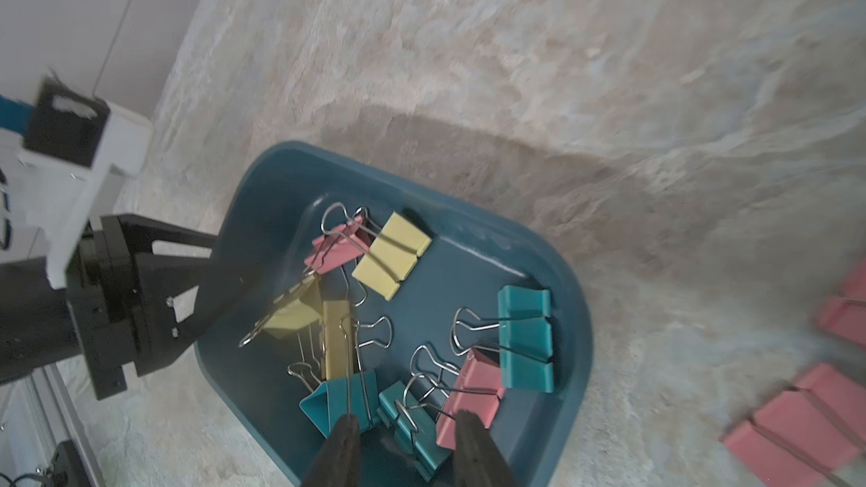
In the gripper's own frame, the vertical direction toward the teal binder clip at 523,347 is down.
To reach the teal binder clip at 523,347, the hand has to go right.
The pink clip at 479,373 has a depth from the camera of 19.7cm.
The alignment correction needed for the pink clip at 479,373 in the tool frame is 3.9cm to the right and 6.8cm down.
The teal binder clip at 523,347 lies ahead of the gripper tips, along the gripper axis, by 7.9cm.
